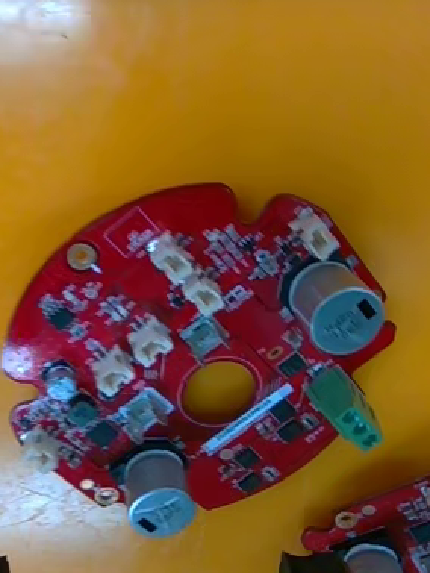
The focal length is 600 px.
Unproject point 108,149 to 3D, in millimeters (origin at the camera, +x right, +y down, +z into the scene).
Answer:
(-24, -31, 133)

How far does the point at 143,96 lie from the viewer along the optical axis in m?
0.13

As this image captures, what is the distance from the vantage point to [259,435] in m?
0.16

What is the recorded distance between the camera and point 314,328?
127mm

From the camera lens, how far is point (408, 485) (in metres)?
0.17

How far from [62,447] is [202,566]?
0.210ft

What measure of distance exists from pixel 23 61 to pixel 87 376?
7.1 centimetres

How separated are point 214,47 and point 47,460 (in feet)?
0.33

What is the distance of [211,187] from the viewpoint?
0.422 feet

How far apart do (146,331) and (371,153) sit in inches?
2.59

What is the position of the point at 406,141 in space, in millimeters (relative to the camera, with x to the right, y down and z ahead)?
(43, -33, 141)

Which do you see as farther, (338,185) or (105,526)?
(105,526)

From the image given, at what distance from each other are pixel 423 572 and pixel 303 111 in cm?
13.3

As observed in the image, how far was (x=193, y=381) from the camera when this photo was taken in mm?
151

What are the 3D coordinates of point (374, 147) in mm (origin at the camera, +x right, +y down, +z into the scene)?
(36, -32, 141)

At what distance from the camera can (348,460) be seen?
0.17 metres

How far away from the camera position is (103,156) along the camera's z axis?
0.13m

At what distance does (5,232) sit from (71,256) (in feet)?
0.07

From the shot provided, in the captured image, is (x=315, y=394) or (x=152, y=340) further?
(x=315, y=394)

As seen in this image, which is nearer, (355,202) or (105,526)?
(355,202)

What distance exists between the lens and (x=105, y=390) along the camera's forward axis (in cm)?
13.2
